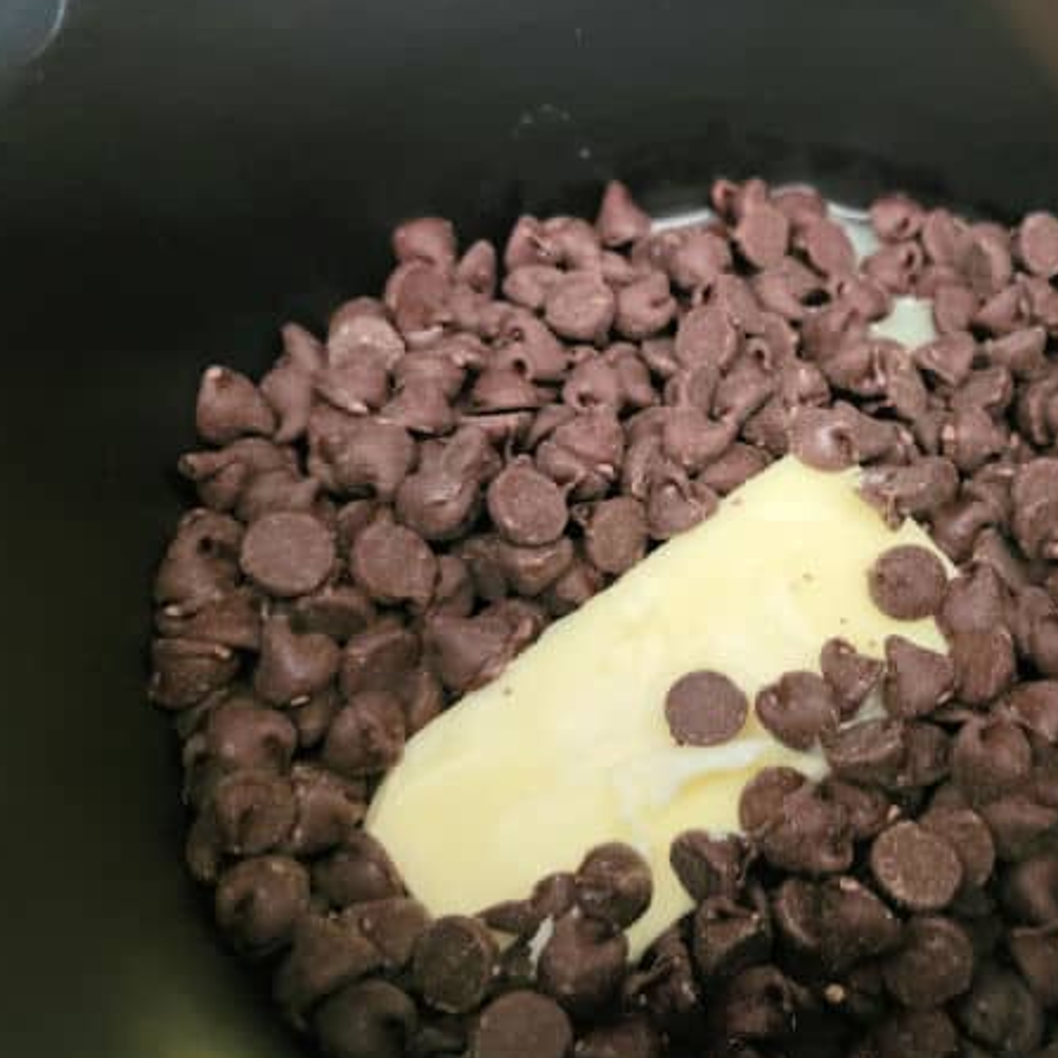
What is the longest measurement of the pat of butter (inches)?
2.7 in

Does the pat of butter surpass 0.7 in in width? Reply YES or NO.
YES

